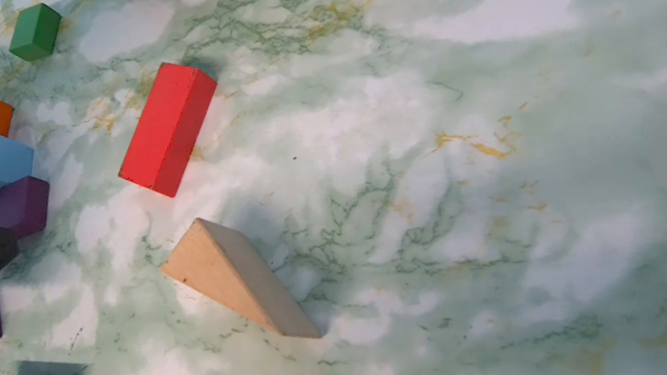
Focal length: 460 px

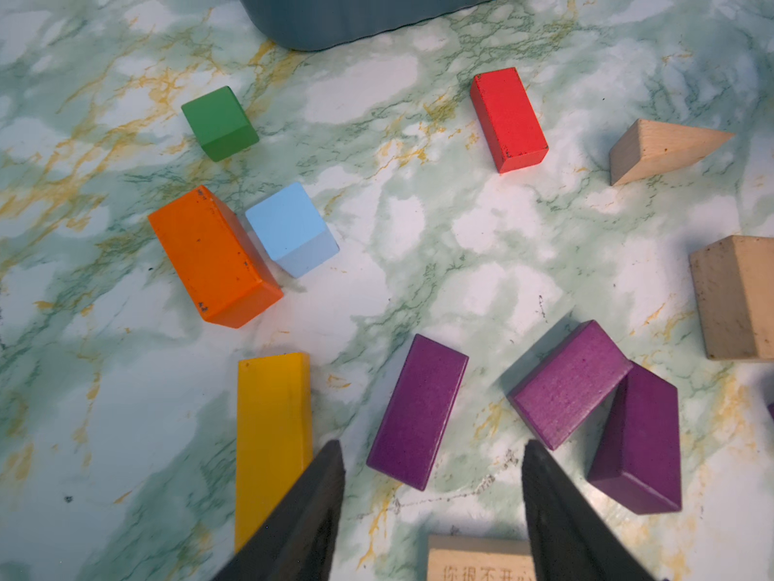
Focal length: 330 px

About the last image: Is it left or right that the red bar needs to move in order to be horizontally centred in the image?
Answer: left
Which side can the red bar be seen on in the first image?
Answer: left
